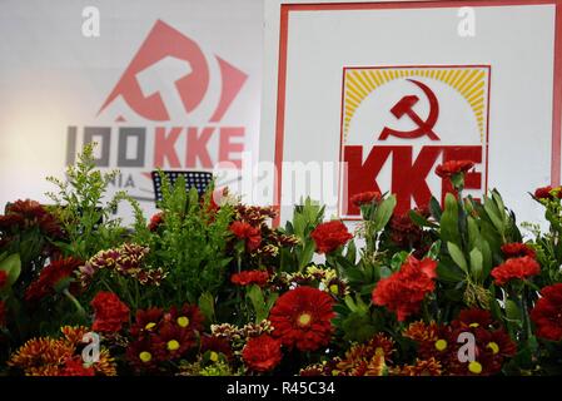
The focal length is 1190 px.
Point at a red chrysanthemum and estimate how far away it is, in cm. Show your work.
Location: (303, 318)
Edge pixels: (277, 337), (331, 297)
Size in pixels = sqrt((331 - 277)^2 + (337 - 297)^2) = 67 px
Real size: about 9.1 cm
Distance from the camera = focal length * real size / size in pixels = 1190 * 9.1 / 67 = 161.6 cm
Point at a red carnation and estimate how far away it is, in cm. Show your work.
Location: (407, 287)
Edge pixels: (378, 305), (436, 262)
Size in pixels = sqrt((436 - 378)^2 + (305 - 262)^2) = 72 px
Real size: about 9.3 cm
Distance from the camera = focal length * real size / size in pixels = 1190 * 9.3 / 72 = 153.7 cm
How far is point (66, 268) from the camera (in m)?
1.684
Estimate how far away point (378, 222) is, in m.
1.736
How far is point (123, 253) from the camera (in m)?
1.676
